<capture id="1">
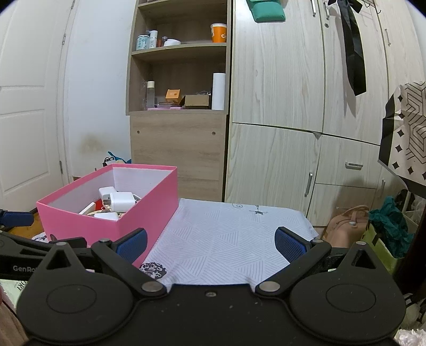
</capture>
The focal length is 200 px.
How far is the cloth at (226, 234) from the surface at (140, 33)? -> It comes to 104.8 cm.
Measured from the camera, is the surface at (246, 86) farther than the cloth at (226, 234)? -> yes
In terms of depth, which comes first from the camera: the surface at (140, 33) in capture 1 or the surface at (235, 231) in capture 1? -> The surface at (235, 231) in capture 1 is closer to the camera.
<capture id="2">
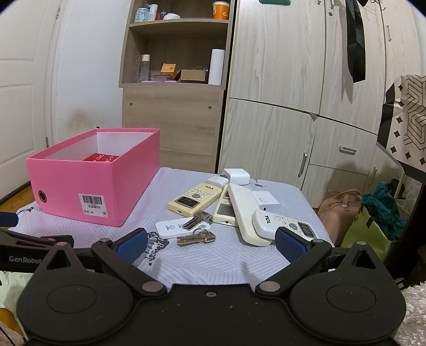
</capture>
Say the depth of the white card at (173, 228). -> Estimated at 30.7 cm.
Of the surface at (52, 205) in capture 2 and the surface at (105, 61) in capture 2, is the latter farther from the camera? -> yes
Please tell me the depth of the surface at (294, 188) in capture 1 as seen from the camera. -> Around 81.5 cm.
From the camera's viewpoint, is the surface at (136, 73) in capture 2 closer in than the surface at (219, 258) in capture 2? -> no
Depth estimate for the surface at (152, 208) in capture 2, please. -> The depth is 36.3 cm.
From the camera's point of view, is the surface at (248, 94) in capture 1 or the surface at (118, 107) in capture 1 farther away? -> It's the surface at (118, 107) in capture 1.
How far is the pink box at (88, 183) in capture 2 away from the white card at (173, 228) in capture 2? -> Around 15.1 cm, point to point.
